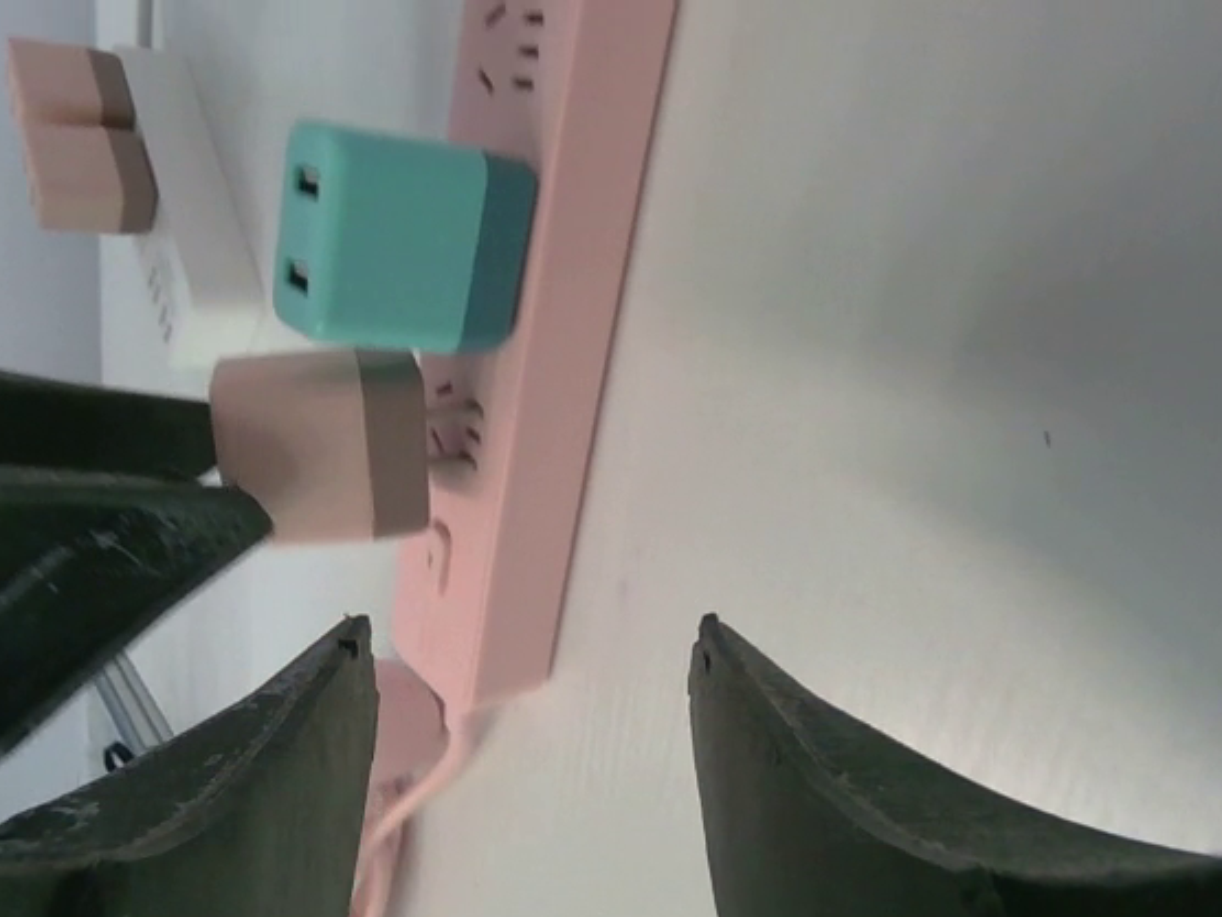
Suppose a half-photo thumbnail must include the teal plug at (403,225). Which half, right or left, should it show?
left

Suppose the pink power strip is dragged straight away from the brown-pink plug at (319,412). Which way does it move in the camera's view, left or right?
right

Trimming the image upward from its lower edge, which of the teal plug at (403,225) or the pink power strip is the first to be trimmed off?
the teal plug

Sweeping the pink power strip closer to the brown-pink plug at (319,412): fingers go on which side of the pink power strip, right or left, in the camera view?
right

